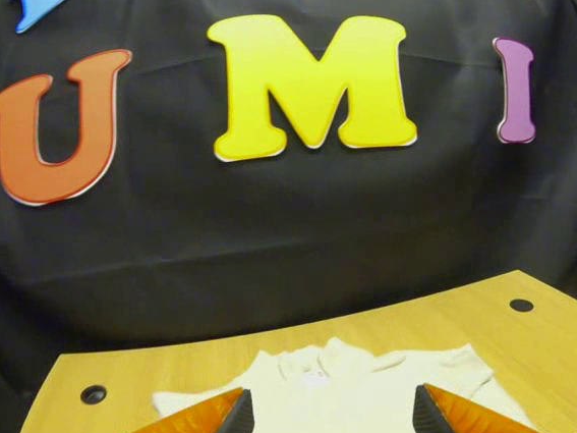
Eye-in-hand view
By my estimate, the surface at [181, 349] is 52.0 cm from the camera.
The surface at [247, 101] is at a depth of 47.7 cm.
In this photo, of the surface at [509, 153] and the surface at [108, 213], the one closer to the camera is the surface at [108, 213].
The distance between the lens and the surface at [397, 425] is 28.0 cm.
The surface at [181, 349] and the surface at [509, 153] sit about 78.7 cm from each other.
